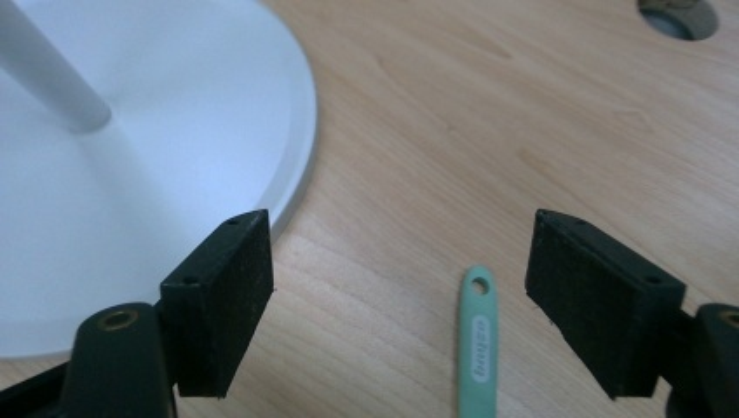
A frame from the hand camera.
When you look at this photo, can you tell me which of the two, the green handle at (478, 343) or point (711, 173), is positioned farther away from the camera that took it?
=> point (711, 173)
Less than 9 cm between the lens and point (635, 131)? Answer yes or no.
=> no
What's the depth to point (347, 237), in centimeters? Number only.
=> 16.4
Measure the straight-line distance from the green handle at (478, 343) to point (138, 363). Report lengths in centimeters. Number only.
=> 12.1
